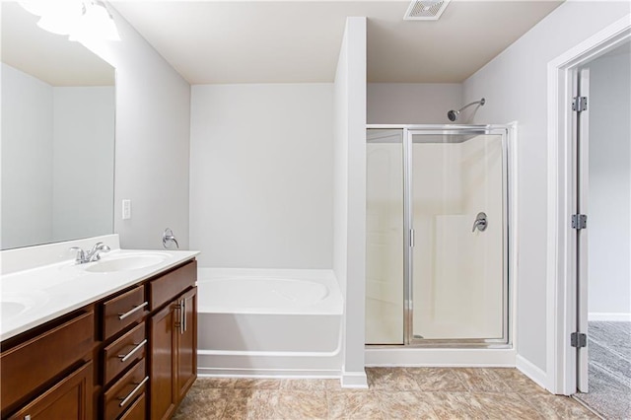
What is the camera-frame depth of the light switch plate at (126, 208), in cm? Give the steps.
Edges: (126, 199), (126, 219)
Actual size across the line of sight ≈ 13.8 cm
Size in pixels = 219 − 199 = 20 px
Focal length ≈ 320 px
Distance from the camera = focal length × actual size ÷ size in pixels = 320 × 13.8 ÷ 20 = 220.8 cm
